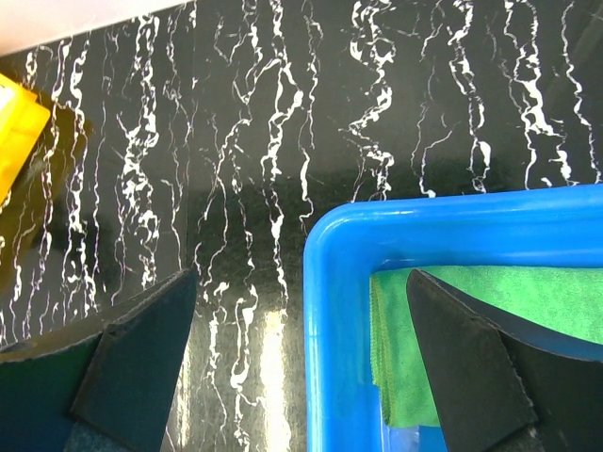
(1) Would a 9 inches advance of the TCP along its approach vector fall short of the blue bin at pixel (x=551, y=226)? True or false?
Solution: False.
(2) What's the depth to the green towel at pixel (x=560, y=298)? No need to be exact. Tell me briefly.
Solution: Roughly 13 inches from the viewpoint.
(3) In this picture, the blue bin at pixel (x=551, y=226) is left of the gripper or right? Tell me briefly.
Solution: The answer is right.
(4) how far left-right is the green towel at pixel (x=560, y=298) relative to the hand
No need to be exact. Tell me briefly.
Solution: 9 inches to the right, approximately.
